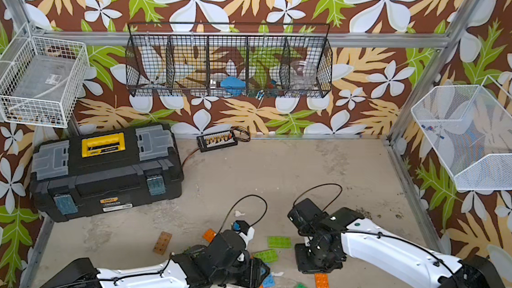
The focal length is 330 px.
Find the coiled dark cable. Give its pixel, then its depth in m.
(232, 129), 1.238 m
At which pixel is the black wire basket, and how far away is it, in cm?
(196, 59), 100.8 cm
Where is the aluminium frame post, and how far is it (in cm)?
(440, 64), 100.3 cm
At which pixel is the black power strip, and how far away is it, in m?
(226, 139), 1.207 m
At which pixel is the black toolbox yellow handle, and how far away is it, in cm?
(85, 174), 90.4 cm
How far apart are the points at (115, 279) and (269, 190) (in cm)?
67.4
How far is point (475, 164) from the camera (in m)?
0.695
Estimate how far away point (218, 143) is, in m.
1.205
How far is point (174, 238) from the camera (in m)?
0.983
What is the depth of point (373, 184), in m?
1.105
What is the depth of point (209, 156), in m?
1.176
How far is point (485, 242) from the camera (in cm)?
83.4
